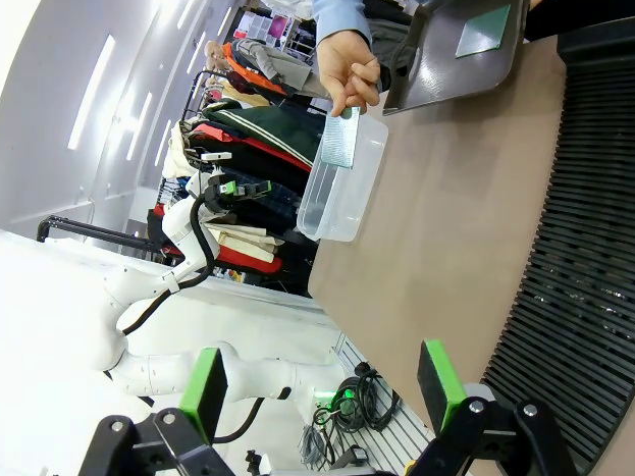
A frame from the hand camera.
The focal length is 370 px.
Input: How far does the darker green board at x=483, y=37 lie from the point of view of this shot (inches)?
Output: 18.4 inches
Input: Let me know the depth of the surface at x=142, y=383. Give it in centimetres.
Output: 80.4 centimetres
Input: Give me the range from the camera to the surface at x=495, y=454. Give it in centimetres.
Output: 8.4 centimetres
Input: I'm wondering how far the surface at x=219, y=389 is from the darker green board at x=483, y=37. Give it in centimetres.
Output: 57.9 centimetres
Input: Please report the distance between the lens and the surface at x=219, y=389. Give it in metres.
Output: 0.128 metres
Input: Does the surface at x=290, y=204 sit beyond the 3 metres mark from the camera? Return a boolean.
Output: false
